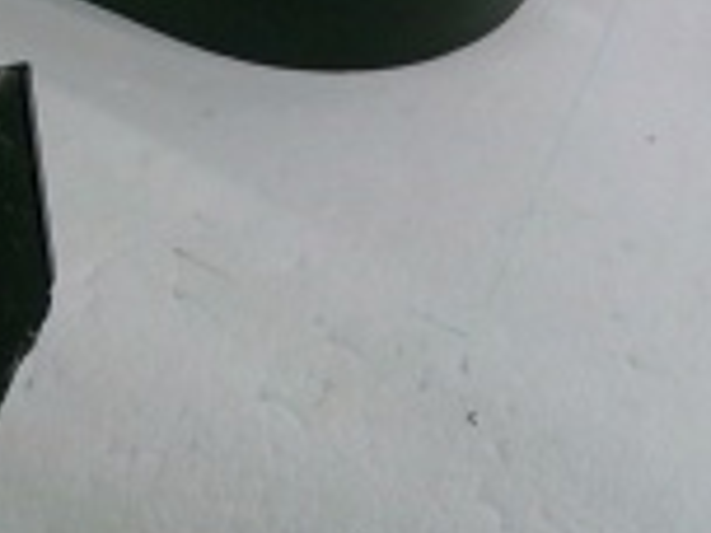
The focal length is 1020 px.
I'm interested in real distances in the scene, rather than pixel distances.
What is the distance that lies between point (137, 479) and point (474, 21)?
0.150m

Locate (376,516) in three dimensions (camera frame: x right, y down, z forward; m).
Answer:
(0.004, 0.045, 0.190)

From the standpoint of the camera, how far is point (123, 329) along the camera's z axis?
8.05 inches

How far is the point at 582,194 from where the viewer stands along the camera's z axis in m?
0.248

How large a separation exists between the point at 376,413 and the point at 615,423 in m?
0.049

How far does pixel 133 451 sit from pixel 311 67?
11.3 centimetres

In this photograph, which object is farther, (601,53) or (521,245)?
(601,53)

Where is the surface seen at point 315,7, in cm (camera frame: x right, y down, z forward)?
(-1.0, -6.3, 24.3)

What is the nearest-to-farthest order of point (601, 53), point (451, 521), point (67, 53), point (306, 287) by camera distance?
1. point (451, 521)
2. point (306, 287)
3. point (67, 53)
4. point (601, 53)

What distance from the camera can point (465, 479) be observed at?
198 mm

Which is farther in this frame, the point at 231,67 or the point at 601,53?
the point at 601,53

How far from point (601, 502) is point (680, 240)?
0.074m

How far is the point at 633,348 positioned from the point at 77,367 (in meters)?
0.117

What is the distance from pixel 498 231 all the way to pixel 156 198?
0.257 ft

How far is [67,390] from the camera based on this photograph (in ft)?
0.638

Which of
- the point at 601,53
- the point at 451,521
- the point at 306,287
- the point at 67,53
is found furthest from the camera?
the point at 601,53

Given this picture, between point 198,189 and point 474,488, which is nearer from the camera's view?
point 474,488

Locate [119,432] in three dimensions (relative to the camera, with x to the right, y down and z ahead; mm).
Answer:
(-44, 31, 191)

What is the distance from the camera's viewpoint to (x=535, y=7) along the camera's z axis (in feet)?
0.955

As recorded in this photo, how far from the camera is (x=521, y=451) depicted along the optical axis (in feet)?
0.668

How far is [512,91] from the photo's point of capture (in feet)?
0.878

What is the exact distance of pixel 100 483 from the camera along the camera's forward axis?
7.28 inches

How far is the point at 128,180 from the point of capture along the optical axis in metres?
0.227
